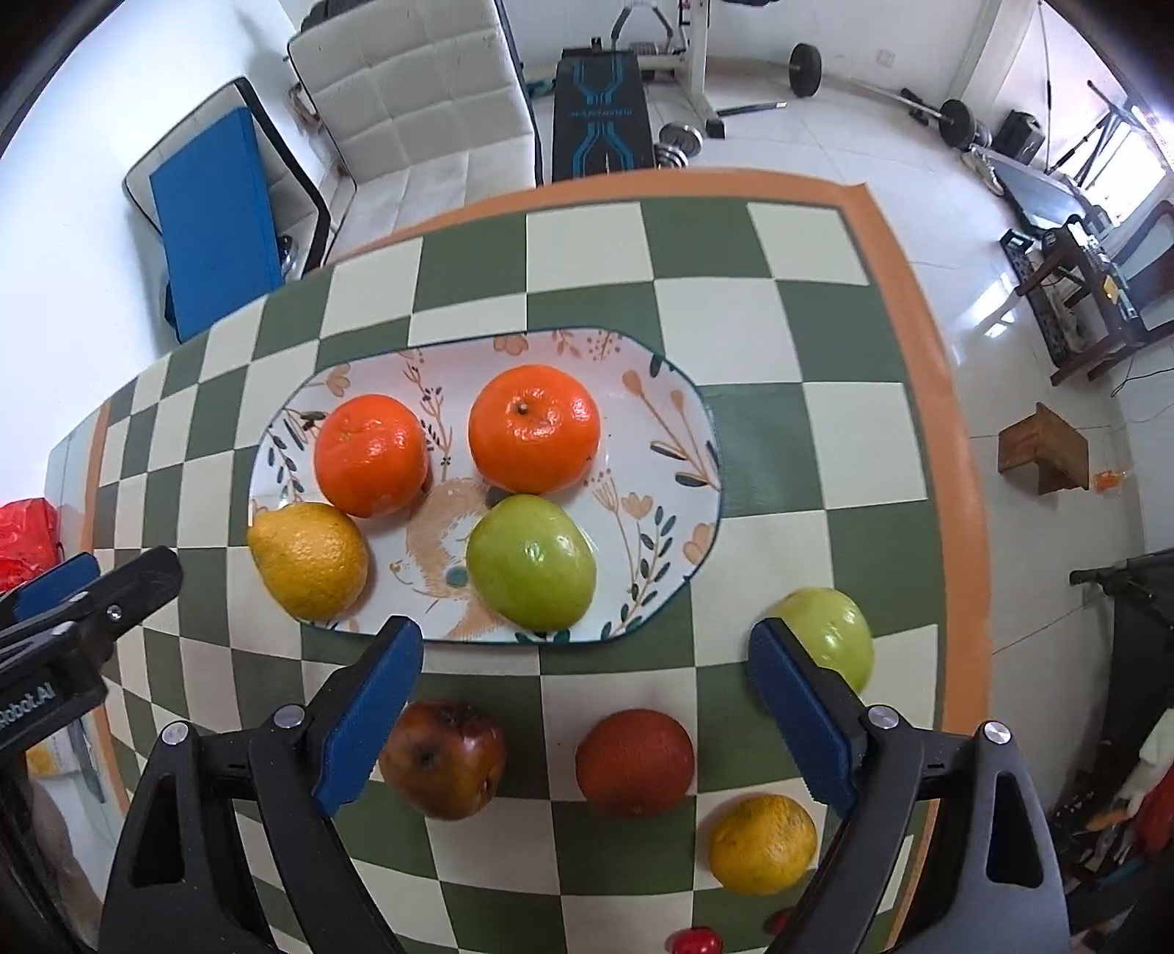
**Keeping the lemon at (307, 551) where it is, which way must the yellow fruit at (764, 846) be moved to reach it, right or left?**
left

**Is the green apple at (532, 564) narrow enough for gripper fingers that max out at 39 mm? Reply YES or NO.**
NO

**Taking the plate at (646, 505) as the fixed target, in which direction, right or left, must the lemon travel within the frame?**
right

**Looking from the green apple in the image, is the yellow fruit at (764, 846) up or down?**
down

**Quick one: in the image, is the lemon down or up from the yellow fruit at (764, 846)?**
up

